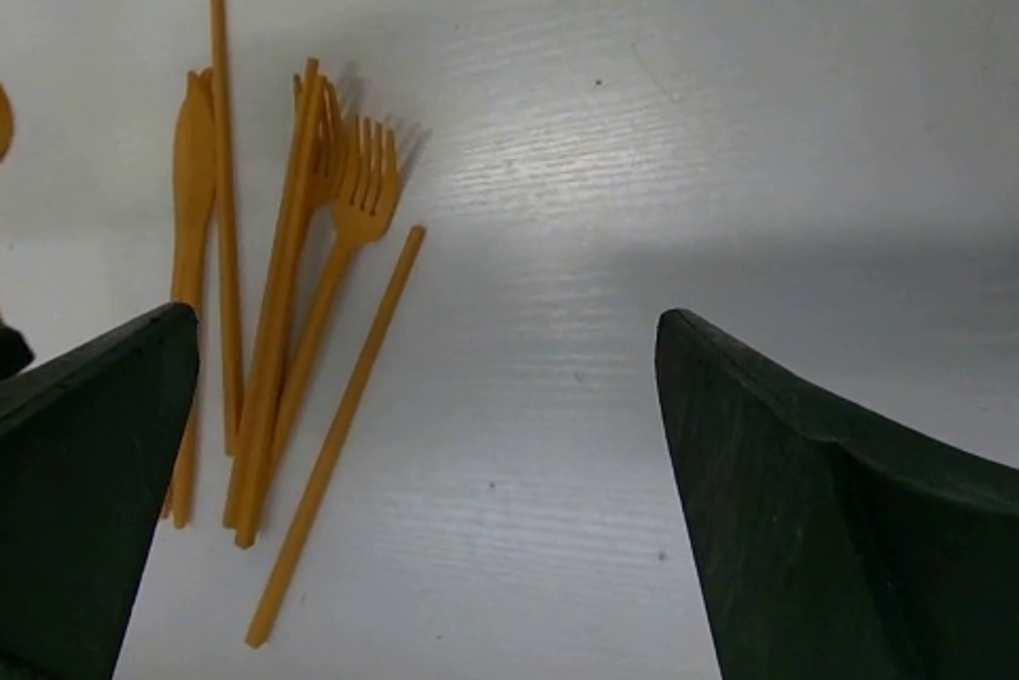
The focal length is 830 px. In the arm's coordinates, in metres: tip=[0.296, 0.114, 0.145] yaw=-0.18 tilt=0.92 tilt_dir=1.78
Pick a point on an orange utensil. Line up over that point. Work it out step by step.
Orange utensil: pixel (320, 477)
Spot straight below the gripper: (620, 263)
Offset right in the image ≈ -0.113 m
Offset up in the image ≈ -0.086 m
Image right, in the arm's axes = (cos(yaw), sin(yaw)) = (cos(-0.18), sin(-0.18)) = (0.984, -0.179)
Image up, in the arm's axes = (-sin(yaw), cos(yaw)) = (0.179, 0.984)
Move = offset right × image right + offset up × image up = -0.113 × (0.984, -0.179) + (-0.086) × (0.179, 0.984) = (-0.127, -0.064) m
New position = tip + move = (0.296, 0.114) + (-0.127, -0.064) = (0.169, 0.050) m
Length of the move = √((-0.127)² + (-0.064)²) = 0.142 m
Lined up to begin with (within 0.02 m)? 0.142 ≥ 0.02, so no
